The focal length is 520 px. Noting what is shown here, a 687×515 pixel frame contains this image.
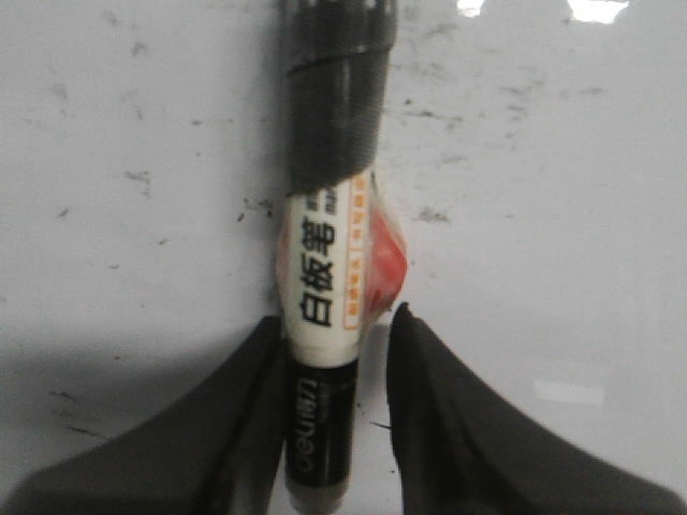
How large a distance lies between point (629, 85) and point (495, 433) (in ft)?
0.259

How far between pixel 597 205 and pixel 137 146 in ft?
0.340

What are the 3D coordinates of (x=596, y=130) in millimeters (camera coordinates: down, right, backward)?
(-22, 54, -113)

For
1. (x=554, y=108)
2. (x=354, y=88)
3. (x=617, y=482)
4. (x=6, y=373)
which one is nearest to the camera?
(x=617, y=482)

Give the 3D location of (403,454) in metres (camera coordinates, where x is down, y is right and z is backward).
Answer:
(0.043, 0.011, -0.104)

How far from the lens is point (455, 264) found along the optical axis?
4.90 inches

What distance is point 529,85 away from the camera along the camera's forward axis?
4.36 inches

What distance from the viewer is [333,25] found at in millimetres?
90

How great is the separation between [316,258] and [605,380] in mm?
84

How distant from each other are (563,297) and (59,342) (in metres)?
0.127

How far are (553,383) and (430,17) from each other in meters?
0.092

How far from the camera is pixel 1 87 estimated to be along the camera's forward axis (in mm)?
116

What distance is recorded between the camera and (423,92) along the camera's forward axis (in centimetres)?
11.2

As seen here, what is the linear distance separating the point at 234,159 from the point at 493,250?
2.48 inches

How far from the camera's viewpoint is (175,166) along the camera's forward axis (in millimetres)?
120

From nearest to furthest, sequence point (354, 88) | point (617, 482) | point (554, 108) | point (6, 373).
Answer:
point (617, 482), point (354, 88), point (554, 108), point (6, 373)

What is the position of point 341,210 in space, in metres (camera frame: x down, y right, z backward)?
(-0.004, 0.000, -0.096)

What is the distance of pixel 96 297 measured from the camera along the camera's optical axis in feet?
0.435

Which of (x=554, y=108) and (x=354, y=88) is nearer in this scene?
(x=354, y=88)

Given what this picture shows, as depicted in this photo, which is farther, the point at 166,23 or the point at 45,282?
the point at 45,282

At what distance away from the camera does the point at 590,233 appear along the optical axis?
0.120 m

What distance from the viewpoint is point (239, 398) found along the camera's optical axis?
0.269 feet
